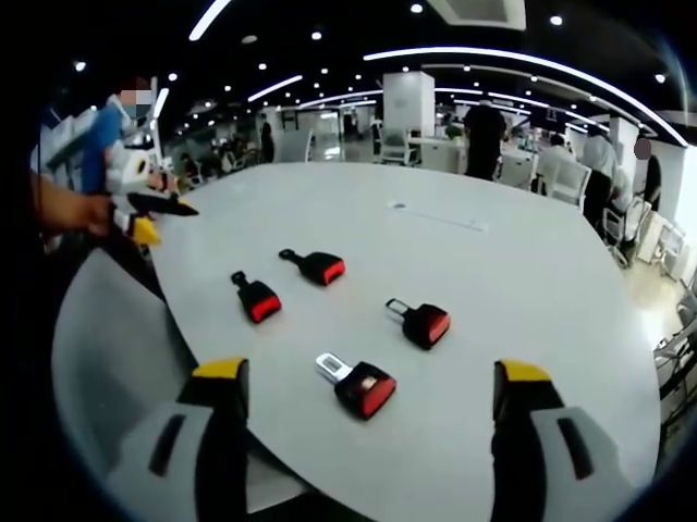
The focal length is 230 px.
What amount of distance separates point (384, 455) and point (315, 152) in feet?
19.767

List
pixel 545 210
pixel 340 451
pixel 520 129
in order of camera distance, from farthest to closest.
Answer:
pixel 520 129, pixel 545 210, pixel 340 451

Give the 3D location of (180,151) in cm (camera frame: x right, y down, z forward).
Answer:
(-450.6, -282.4, 390.3)

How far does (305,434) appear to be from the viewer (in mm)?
178

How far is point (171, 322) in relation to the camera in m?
0.305

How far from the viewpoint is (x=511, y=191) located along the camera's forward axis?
0.822 metres

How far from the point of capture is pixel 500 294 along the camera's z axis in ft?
1.060

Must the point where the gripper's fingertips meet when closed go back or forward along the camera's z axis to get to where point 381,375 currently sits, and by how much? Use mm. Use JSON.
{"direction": "forward", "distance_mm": 76}

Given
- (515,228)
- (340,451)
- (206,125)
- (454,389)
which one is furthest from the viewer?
(206,125)

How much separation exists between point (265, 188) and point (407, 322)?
0.976 meters

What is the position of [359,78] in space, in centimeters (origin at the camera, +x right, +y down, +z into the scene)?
(-0.5, -490.2, 461.2)

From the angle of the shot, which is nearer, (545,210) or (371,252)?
(371,252)

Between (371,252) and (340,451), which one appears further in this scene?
(371,252)

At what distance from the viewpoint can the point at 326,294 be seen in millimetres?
350

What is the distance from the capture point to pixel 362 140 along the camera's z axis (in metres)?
5.375

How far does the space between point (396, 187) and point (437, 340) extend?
69.2 centimetres

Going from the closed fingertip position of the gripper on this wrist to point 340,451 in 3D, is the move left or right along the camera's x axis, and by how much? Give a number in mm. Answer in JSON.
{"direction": "left", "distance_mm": 23}

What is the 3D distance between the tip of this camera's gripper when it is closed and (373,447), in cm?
12.0

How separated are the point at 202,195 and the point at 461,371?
5.022 feet

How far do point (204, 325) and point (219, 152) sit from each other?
241.82 inches

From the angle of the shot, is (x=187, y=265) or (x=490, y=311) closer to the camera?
(x=490, y=311)

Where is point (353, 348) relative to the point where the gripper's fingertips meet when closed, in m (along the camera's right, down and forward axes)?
(-0.012, 0.041, 0.141)

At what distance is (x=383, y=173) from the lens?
1049 millimetres

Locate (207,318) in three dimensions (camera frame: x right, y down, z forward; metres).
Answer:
(-0.250, 0.089, 0.309)

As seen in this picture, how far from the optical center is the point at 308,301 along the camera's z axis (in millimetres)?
338

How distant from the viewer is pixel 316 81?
4706 millimetres

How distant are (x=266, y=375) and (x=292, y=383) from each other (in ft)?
0.116
